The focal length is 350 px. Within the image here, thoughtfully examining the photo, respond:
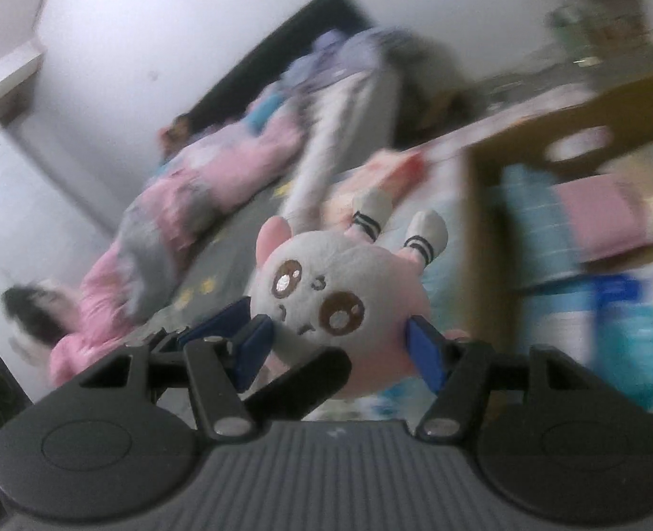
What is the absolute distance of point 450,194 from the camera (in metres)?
0.567

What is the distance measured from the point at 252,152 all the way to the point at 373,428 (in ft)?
3.673

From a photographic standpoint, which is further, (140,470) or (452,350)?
(452,350)

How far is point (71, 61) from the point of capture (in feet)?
7.215

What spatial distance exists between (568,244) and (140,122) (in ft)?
10.523

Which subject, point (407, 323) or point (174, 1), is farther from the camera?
point (174, 1)

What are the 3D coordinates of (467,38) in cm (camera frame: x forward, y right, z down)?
(152.7, 76.1, -121.9)

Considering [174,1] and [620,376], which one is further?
[174,1]

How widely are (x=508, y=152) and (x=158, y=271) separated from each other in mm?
1135

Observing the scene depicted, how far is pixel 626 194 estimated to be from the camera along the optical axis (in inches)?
11.48

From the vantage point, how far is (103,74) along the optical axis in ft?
7.452

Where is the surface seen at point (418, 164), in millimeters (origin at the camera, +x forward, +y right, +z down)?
(637, 174, -189)

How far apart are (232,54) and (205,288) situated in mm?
1770

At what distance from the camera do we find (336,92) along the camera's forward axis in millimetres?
1327

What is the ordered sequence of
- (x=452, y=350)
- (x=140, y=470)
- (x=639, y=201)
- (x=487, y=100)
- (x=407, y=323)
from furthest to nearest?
1. (x=487, y=100)
2. (x=639, y=201)
3. (x=407, y=323)
4. (x=452, y=350)
5. (x=140, y=470)

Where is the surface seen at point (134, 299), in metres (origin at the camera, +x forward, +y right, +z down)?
(1.100, -0.665, 0.124)

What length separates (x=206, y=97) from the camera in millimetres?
2159

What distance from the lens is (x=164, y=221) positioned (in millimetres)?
1184

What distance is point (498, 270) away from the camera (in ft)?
1.109

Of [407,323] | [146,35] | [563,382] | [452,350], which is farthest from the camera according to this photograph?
[146,35]

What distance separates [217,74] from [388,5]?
125.6 centimetres

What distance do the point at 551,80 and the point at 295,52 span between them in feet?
4.624

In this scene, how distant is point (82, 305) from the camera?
1.092 m
